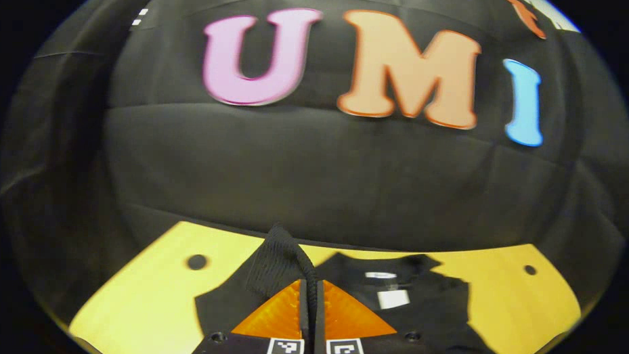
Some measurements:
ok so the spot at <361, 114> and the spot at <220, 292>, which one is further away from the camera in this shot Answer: The spot at <361, 114>
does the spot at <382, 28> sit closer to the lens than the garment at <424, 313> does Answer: No
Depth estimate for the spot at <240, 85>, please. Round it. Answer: 0.41 m
